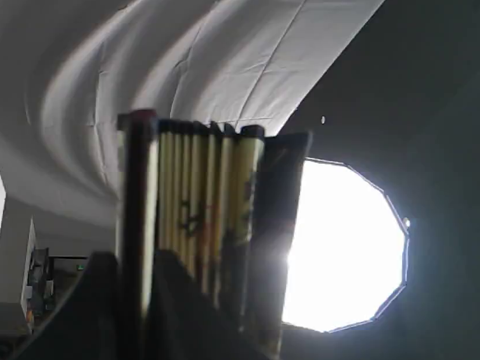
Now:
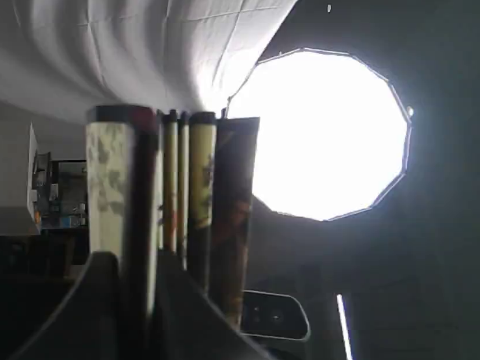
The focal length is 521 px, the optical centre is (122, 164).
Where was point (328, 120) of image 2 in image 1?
[326, 228]
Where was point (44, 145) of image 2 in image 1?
[42, 242]
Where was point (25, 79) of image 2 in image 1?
[30, 174]
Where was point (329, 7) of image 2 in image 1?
[323, 118]
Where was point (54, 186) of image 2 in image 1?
[49, 282]
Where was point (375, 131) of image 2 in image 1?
[373, 241]
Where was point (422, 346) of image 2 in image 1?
out of view
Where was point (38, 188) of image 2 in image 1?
[33, 284]
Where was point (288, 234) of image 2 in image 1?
[288, 346]
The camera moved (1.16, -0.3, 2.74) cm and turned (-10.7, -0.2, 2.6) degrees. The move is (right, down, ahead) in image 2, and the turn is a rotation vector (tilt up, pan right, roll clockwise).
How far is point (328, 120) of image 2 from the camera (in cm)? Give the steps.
Same point in image 1: (326, 228)
Lens distortion: small
Corrected for the turn = (326, 228) rotated by (10.7, 0.2, -2.6) degrees = (328, 121)
Parallax in y = 121 - 120 = 1 px, too small to triangulate
Estimated depth: about 300.7 cm
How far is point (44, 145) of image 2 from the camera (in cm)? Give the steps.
Same point in image 1: (42, 242)
Lens distortion: small
Corrected for the turn = (42, 242) rotated by (10.7, 0.2, -2.6) degrees = (46, 148)
Parallax in y = 148 - 145 = 3 px, too small to triangulate
Estimated depth: about 255.0 cm
